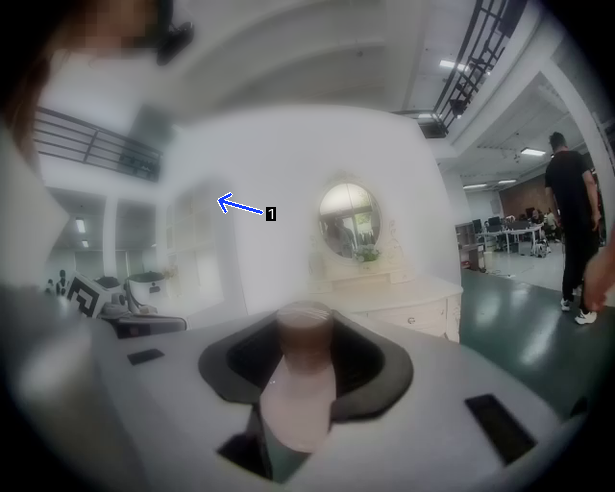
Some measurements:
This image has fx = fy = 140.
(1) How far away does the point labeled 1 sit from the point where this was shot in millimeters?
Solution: 1165 mm
